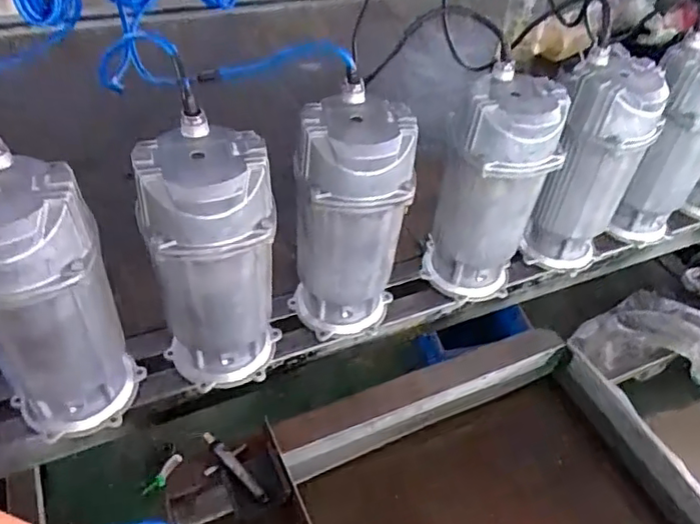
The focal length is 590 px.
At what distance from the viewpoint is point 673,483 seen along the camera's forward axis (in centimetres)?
70.8

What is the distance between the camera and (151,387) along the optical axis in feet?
2.33

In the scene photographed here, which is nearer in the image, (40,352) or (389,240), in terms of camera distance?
(40,352)

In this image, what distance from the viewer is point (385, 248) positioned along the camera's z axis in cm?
69.8

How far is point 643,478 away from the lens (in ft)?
2.40

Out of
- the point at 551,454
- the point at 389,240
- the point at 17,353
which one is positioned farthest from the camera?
the point at 551,454

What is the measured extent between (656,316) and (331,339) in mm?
1352

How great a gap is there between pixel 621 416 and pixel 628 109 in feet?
1.27

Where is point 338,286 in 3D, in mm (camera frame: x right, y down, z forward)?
(-13, 30, 715)

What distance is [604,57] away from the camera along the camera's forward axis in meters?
0.75

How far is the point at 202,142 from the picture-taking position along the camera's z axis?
57.7cm

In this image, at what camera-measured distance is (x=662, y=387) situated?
5.812ft

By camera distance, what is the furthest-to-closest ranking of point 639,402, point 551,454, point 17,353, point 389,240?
point 639,402 > point 551,454 > point 389,240 > point 17,353

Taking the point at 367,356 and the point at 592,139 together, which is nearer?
the point at 592,139

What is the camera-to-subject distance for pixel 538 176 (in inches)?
28.07

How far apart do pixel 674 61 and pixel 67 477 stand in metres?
0.99

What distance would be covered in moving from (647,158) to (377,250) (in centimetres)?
48.2

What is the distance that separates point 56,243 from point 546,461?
64.0 cm

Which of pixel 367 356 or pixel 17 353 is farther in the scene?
pixel 367 356

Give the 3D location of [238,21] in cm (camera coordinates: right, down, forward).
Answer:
(-30.5, -66.1, 163.6)

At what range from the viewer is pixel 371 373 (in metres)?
0.86

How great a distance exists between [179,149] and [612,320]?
1.58 meters

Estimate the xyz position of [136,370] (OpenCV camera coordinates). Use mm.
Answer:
(-259, 132, 722)
